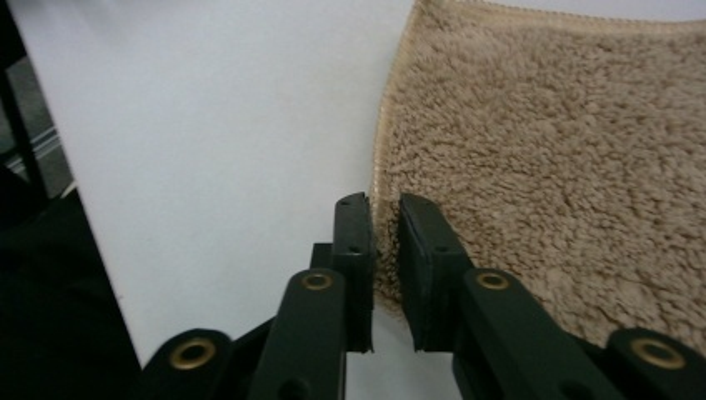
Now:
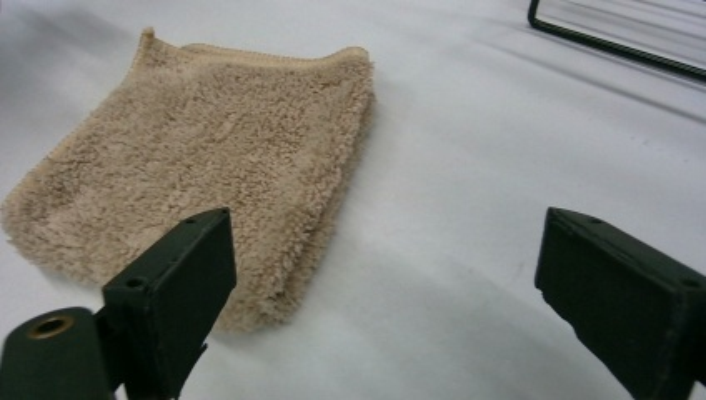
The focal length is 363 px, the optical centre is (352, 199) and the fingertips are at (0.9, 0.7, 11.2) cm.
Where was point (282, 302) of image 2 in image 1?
out of view
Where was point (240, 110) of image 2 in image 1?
[603, 98]
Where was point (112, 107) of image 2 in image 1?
[417, 89]
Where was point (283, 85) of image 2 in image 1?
[658, 61]
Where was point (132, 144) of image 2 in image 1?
[471, 147]
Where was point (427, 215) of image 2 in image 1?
out of view
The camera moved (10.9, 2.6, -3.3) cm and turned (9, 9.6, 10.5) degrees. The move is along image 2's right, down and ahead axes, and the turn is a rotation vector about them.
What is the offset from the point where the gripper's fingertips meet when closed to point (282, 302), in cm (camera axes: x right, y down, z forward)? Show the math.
Same point in image 1: out of view, so can't triangulate
Depth by eye ≈ 12.6 cm
Right of the camera = (x − centre x) × depth ÷ focal length = (282 − 352) × 12.6 ÷ 363 = -2.4 cm
Down from the camera = (y − centre y) × depth ÷ focal length = (302 − 199) × 12.6 ÷ 363 = 3.6 cm
From the fingertips = (right, down, depth) − fingertips = (-2.4, 3.6, 12.6) − (0.9, 0.7, 11.2) = (-3.3, 2.9, 1.4) cm
Between the fingers? no
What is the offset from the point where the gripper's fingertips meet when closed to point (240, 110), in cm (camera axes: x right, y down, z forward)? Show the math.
Same point in image 1: (603, 98)
Lens distortion: small
With the camera's turn undone = (603, 98) rotated by (-9, -9.6, -10.5) degrees = (501, 130)
Disparity in x = 501 − 240 = 261 px
Pixels from centre = 501 − 352 = 149 px
Depth = (focal length × move right − pixels from centre × move ahead) ÷ disparity = (363 × 10.9 − 149 × (-3.3)) ÷ 261 = (3956.7 − (-491.7)) ÷ 261 = 4448.4 ÷ 261 = 17.0 cm
Right of the camera = (x − centre x) × depth ÷ focal length = (240 − 352) × 17.0 ÷ 363 = -5.2 cm
Down from the camera = (y − centre y) × depth ÷ focal length = (110 − 199) × 17.0 ÷ 363 = -4.2 cm
From the fingertips = (right, down, depth) − fingertips = (-5.2, -4.2, 17.0) − (0.9, 0.7, 11.2) = (-6.1, -4.9, 5.8) cm
Between the fingers? no
